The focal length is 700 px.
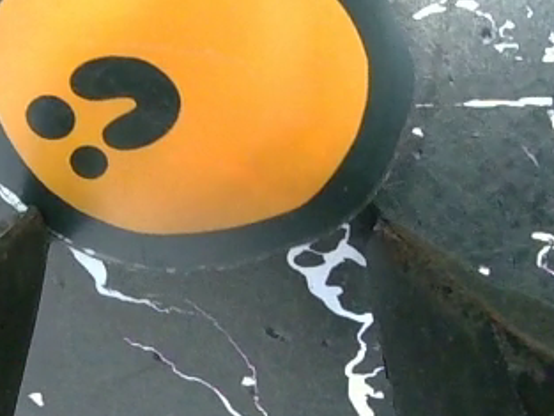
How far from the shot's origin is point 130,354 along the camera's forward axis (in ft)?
0.55

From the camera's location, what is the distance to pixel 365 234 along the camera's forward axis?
155 mm

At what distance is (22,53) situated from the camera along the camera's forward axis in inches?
5.07

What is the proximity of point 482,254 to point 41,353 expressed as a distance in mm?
105

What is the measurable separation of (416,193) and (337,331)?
0.04 m

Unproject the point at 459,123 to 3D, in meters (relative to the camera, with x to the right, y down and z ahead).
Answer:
(0.036, -0.017, 0.143)

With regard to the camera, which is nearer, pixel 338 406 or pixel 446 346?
pixel 446 346

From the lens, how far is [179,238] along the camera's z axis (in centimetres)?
15.2

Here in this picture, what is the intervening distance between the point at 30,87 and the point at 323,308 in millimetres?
82

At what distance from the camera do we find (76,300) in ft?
0.52

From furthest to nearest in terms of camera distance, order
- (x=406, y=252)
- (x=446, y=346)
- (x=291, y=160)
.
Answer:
(x=291, y=160) → (x=406, y=252) → (x=446, y=346)

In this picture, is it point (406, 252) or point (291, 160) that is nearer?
point (406, 252)

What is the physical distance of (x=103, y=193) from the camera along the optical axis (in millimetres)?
145

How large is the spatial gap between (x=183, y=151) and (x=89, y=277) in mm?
39

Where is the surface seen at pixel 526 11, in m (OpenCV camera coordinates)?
(0.047, -0.037, 0.132)

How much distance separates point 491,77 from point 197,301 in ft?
0.26

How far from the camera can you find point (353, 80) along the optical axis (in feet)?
0.45

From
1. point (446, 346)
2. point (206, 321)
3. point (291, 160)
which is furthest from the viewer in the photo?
point (206, 321)

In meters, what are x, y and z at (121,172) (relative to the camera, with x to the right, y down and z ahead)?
(-0.033, -0.007, 0.143)

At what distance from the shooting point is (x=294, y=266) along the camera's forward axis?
6.21 inches

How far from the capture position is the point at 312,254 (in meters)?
0.16

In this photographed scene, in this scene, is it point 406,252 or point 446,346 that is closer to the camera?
point 446,346

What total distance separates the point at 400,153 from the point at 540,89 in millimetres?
30
